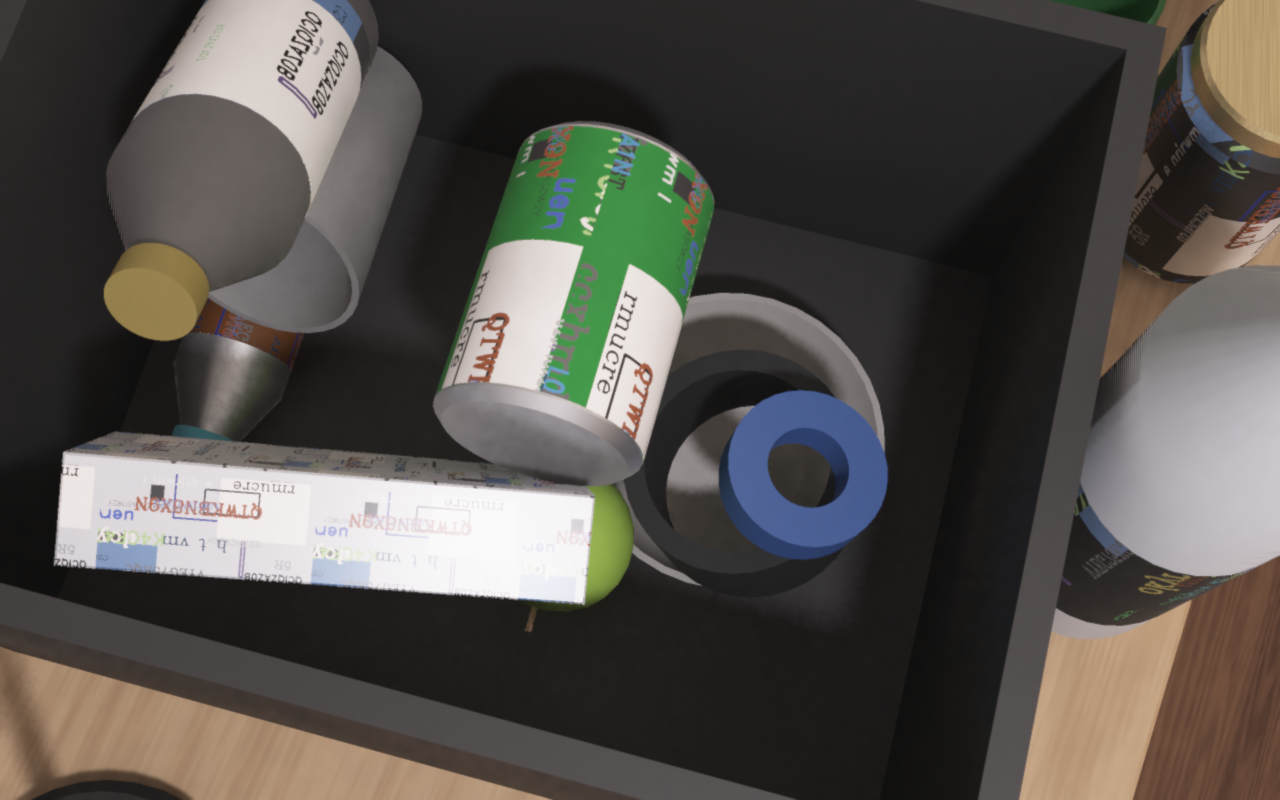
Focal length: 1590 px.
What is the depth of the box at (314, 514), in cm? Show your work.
Physical size: about 17.3 cm
Edges: (60, 496), (590, 535)
Size in the image = sqrt((590 - 60)^2 + (535 - 496)^2) = 531 px
Distance from the camera = focal length * physical size / size in the image = 1590 * 17.3 / 531 = 51.8 cm
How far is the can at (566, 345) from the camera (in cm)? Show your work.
Physical size: about 12.6 cm
Edges: (523, 474), (638, 131)
Size in the image = sqrt((638 - 523)^2 + (474 - 131)^2) = 362 px
Distance from the camera = focal length * physical size / size in the image = 1590 * 12.6 / 362 = 55.3 cm
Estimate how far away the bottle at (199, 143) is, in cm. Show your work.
Physical size: about 6.5 cm
Edges: (135, 116), (315, 194)
Size in the image = sqrt((315 - 135)^2 + (194 - 116)^2) = 196 px
Distance from the camera = focal length * physical size / size in the image = 1590 * 6.5 / 196 = 52.7 cm
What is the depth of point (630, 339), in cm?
52.4
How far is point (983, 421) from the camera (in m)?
0.67
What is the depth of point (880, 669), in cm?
70.6
